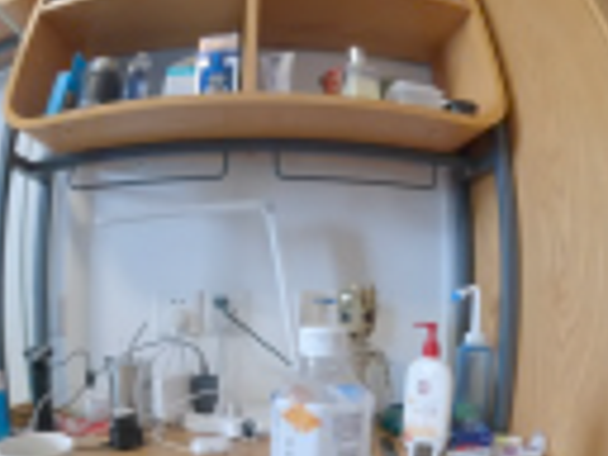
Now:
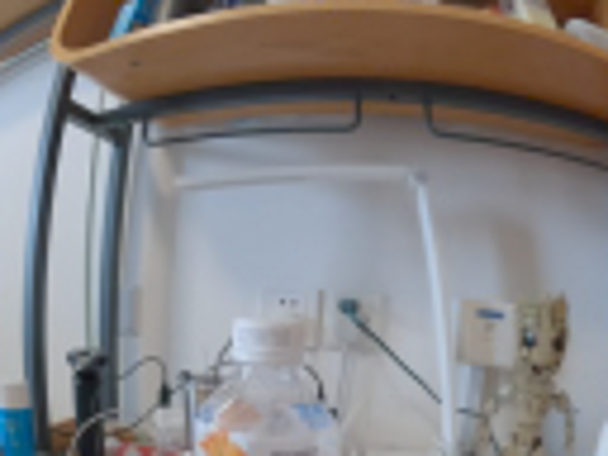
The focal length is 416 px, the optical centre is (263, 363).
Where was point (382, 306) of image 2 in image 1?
[245, 300]
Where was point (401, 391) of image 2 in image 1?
[263, 361]
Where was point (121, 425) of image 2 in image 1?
[56, 405]
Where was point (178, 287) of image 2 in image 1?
[94, 295]
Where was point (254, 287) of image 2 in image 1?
[151, 292]
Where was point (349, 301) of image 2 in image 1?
[220, 298]
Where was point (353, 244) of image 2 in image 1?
[222, 257]
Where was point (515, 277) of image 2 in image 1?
[345, 272]
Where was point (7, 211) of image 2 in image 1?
out of view
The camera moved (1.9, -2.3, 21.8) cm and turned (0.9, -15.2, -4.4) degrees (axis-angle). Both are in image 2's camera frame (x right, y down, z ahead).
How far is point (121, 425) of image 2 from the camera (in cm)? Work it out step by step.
In image 1: (56, 405)
Lens distortion: too large to triangulate
Depth ≈ 64.3 cm
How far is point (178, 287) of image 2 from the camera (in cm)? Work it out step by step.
In image 1: (94, 295)
Lens distortion: too large to triangulate
Depth ≈ 61.8 cm
